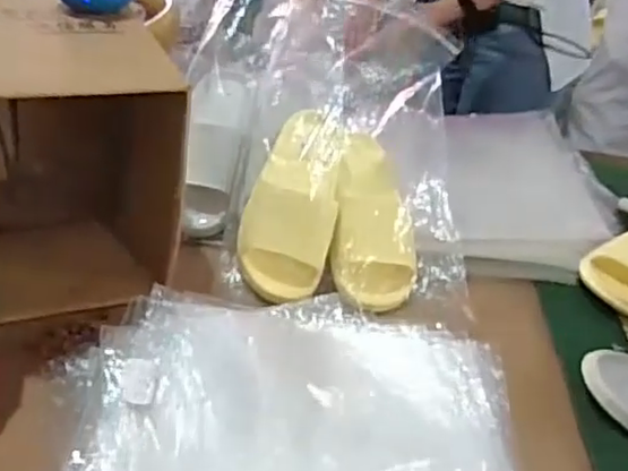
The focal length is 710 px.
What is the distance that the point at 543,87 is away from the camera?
1.538 m

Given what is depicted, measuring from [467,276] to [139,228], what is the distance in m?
0.390

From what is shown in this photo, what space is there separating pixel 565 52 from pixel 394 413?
110.7 cm

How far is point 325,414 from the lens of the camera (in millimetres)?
604

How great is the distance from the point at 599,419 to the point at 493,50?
97.1cm

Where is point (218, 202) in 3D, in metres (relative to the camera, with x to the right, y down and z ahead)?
(-0.121, -0.043, 0.907)

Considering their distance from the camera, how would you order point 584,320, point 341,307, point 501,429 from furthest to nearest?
1. point 584,320
2. point 341,307
3. point 501,429

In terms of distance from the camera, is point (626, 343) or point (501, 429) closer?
point (501, 429)

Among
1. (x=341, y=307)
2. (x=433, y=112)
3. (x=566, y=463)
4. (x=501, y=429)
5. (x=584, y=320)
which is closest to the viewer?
(x=501, y=429)

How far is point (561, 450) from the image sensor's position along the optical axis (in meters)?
0.685

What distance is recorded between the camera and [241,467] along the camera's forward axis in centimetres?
54.8

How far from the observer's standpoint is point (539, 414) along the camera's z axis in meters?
0.722

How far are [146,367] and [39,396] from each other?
0.395 feet

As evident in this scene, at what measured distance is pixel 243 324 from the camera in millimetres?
660

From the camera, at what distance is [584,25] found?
4.883ft

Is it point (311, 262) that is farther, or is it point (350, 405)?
point (311, 262)

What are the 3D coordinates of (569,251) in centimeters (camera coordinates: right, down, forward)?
(32.3, 2.1, 91.1)

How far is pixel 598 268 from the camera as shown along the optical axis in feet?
2.867

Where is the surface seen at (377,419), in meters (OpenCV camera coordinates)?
(0.054, 0.156, 0.609)

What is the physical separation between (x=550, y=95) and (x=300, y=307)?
1020mm

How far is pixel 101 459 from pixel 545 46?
128.4cm

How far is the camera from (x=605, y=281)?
863 millimetres

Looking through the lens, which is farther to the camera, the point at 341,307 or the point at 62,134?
the point at 62,134
